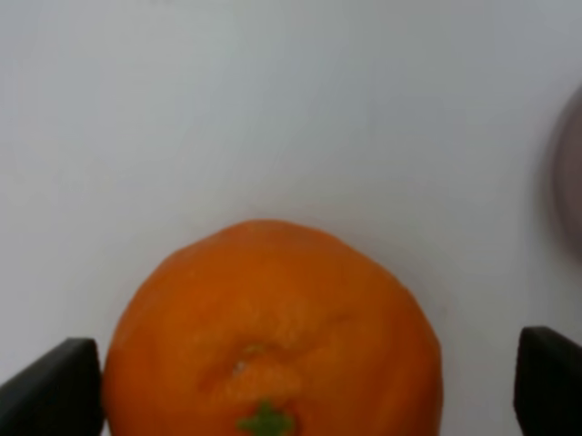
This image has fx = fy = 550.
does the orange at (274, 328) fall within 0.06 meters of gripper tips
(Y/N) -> Y
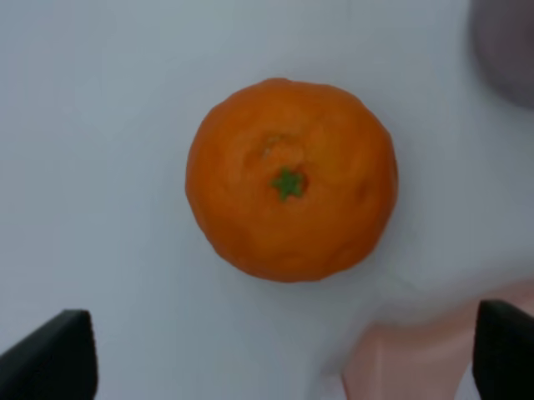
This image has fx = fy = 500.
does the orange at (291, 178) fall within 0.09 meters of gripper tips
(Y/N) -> Y
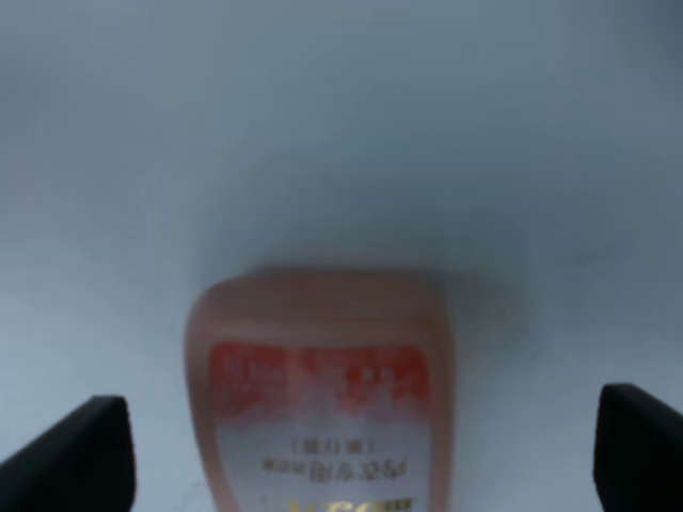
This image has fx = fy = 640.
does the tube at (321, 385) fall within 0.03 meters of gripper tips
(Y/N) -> Y
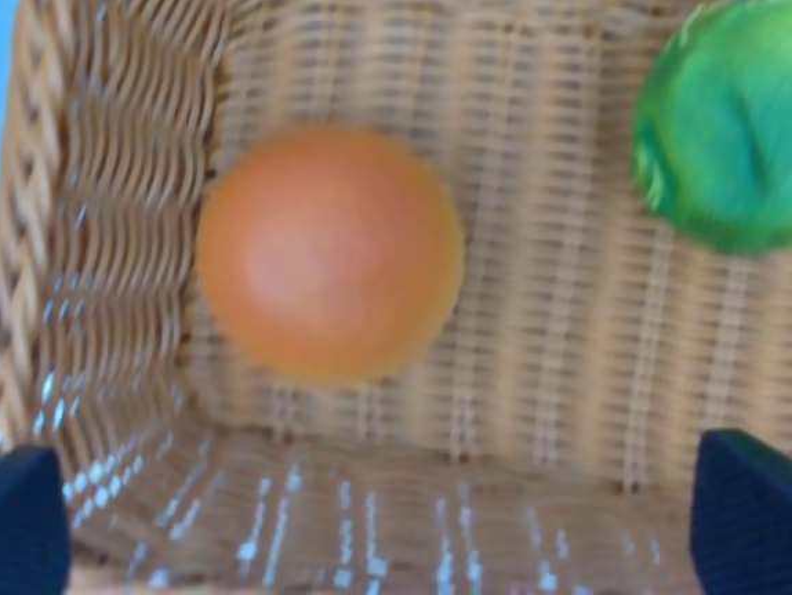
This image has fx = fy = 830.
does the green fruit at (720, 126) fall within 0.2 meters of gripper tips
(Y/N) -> Y
